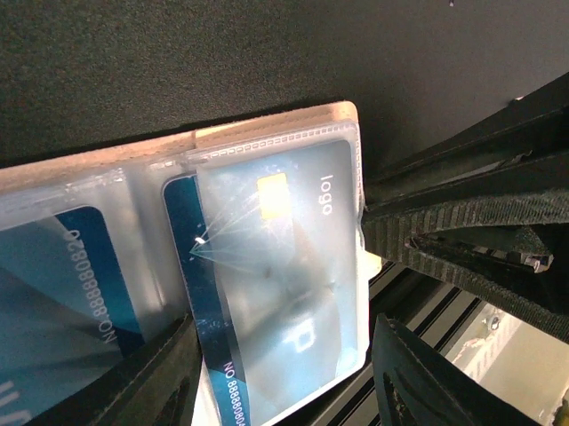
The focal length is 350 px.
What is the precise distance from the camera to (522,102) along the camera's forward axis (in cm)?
10.9

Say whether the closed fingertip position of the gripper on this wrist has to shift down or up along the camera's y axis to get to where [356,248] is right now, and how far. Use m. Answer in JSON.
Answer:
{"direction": "up", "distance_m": 0.022}

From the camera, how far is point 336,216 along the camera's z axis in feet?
0.350

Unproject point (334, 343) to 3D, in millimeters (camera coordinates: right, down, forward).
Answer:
(18, 45, 123)

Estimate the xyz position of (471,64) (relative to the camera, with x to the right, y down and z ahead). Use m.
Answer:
(0.087, -0.071, 0.161)

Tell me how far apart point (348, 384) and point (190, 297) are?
101 mm

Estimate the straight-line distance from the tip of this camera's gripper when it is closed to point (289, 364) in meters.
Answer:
0.023

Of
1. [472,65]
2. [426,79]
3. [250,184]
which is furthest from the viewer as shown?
[472,65]

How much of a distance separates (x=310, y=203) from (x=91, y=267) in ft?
0.188

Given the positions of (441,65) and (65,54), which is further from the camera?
(441,65)

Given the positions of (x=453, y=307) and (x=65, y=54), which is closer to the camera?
(x=65, y=54)

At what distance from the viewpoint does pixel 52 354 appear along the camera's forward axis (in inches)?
2.87

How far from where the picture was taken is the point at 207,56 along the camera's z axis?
84mm

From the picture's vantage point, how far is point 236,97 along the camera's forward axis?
0.300ft

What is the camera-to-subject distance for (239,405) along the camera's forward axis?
4.17 inches

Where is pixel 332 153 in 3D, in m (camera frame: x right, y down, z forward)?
(0.013, -0.018, 0.100)

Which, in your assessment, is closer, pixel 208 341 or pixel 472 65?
pixel 208 341

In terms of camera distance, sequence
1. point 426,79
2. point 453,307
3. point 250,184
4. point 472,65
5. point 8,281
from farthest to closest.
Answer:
point 453,307, point 472,65, point 426,79, point 250,184, point 8,281

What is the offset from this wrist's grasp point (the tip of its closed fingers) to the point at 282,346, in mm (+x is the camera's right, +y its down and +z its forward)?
(-2, 8, 13)

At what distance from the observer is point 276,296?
10.2 cm

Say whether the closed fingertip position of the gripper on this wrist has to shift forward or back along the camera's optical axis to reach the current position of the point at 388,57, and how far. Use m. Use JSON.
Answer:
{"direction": "forward", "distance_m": 0.029}

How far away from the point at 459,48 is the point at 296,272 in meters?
0.126

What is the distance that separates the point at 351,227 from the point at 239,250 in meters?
0.040

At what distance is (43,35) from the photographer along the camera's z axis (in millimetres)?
64

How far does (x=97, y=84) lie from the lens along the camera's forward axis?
71mm

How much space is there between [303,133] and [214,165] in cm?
2.7

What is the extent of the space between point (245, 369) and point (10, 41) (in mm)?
95
